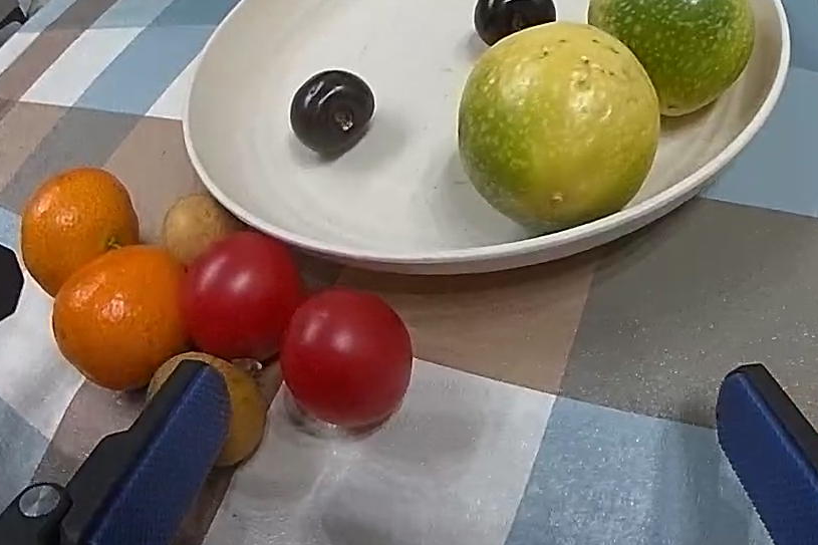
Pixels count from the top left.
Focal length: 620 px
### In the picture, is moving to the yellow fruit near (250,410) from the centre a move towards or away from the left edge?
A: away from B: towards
B

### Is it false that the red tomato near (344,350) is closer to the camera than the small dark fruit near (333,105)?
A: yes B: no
B

